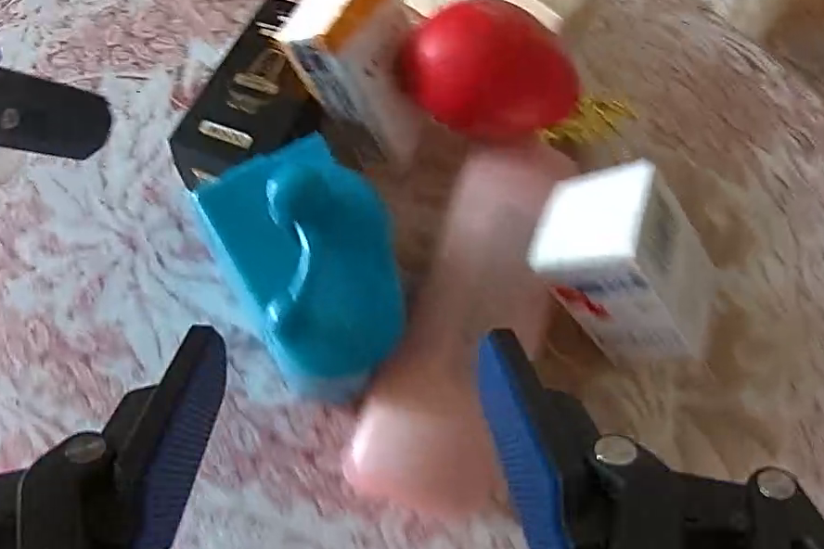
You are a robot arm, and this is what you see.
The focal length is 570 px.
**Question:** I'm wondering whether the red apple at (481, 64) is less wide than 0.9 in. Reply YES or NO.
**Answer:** NO

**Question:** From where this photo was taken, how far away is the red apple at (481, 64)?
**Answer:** Depth: 7.2 in.

